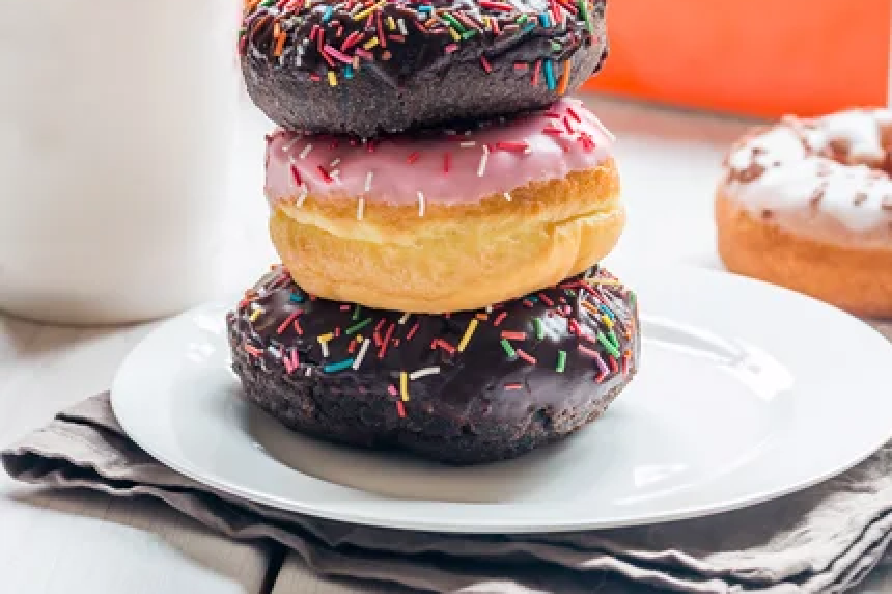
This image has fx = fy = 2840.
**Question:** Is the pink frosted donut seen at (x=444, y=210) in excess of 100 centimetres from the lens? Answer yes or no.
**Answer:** no

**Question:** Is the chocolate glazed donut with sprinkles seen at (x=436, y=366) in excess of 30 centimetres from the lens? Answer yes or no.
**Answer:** yes

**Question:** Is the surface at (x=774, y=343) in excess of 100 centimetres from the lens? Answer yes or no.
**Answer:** no

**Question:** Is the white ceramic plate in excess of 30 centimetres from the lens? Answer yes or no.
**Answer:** yes

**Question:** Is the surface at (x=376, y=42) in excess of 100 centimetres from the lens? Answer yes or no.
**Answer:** no

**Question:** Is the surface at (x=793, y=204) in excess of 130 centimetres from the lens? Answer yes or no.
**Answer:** no

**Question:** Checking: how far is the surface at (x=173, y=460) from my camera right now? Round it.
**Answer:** about 59 centimetres

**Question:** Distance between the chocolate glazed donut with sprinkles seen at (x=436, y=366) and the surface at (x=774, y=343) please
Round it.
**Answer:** about 10 centimetres

